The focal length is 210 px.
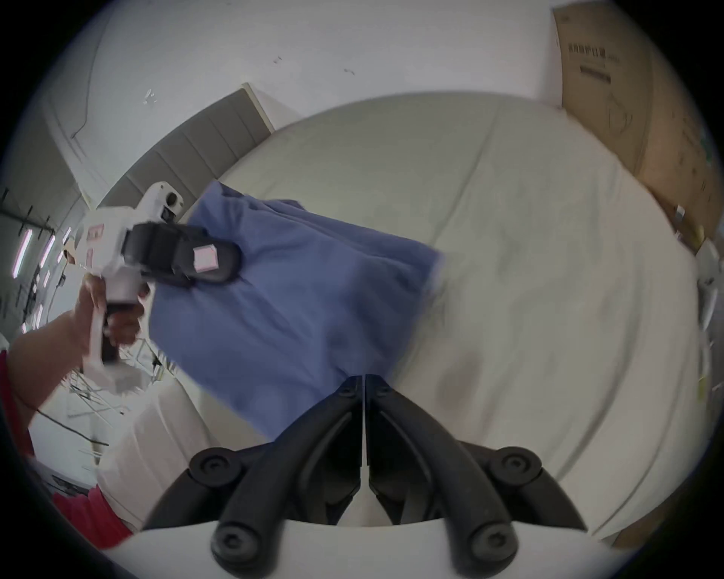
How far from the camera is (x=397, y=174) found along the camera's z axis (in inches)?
10.98

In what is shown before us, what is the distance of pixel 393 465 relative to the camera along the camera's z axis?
64 mm

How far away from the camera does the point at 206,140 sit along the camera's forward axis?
2.169ft

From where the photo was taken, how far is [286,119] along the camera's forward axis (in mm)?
923

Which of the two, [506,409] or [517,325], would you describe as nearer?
[506,409]

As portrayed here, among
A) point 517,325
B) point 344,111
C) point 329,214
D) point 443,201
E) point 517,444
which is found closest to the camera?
point 517,444

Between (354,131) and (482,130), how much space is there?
1.024ft

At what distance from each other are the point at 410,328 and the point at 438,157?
0.898 ft

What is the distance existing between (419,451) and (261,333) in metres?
0.144

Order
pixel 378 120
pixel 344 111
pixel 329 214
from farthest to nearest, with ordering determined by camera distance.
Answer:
pixel 344 111 > pixel 378 120 > pixel 329 214

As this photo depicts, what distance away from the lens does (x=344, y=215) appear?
26.0cm

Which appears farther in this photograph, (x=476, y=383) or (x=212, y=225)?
(x=212, y=225)

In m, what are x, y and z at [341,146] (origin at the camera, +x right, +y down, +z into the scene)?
(-0.045, -0.320, 0.408)

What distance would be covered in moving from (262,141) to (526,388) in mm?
1409

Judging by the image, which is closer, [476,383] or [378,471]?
[378,471]

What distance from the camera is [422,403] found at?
0.135 metres

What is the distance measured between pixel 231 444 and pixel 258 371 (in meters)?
0.104

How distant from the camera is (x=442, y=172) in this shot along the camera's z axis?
0.834 feet

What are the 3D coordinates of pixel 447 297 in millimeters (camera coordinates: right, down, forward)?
(71, 7, 168)

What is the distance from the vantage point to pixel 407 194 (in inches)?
9.73

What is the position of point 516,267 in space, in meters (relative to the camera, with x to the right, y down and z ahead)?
(0.140, -0.020, 0.161)

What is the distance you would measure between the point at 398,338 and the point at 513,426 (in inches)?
4.39

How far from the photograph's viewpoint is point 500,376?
12.5cm
